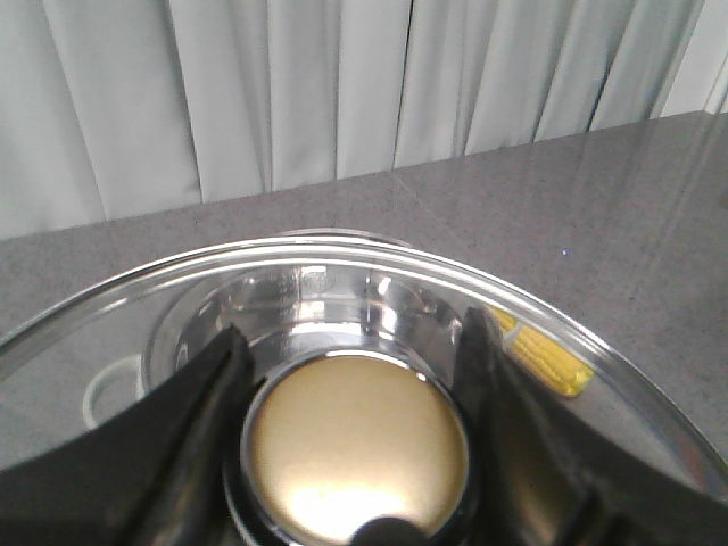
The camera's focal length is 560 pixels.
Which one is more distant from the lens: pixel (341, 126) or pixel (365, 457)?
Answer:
Pixel (341, 126).
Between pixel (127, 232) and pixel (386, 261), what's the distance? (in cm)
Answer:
About 56.0 cm.
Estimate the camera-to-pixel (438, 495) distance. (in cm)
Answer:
About 8.8 cm.
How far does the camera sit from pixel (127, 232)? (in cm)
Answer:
About 66.8 cm.
